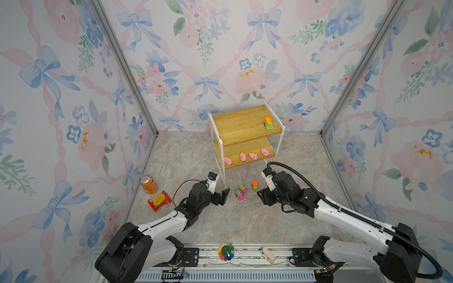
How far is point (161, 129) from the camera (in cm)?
124.4
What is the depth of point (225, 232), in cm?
82.4
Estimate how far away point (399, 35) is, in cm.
71.8
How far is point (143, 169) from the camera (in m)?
1.096
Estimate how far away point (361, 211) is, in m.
0.915
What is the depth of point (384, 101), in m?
0.777
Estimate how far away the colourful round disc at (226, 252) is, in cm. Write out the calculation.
Real size ≈ 7.4 cm
Edges: (220, 245), (232, 258)
Size in the image = sqrt((232 - 220)^2 + (258 - 245)^2) = 18 px
Focal length ≈ 180 px
Distance from the camera = focal length * real size / size in the image = 180 * 7.4 / 18 = 74.0 cm
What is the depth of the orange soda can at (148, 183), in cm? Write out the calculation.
Real size ≈ 11.6 cm
Edges: (141, 175), (156, 191)
Size in the image = sqrt((156 - 141)^2 + (191 - 175)^2) = 22 px
Distance from the camera = focal length * real size / size in the image = 180 * 11.6 / 22 = 94.9 cm
